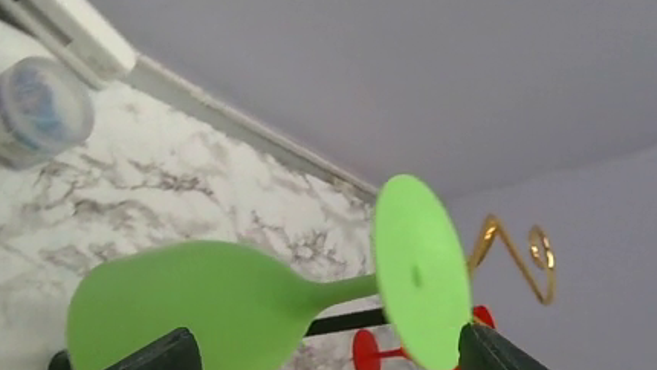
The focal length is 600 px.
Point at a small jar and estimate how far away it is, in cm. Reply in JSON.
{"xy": [31, 113], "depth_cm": 36.2}
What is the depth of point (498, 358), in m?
0.115
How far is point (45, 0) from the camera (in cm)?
41.8
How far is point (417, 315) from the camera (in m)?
0.215
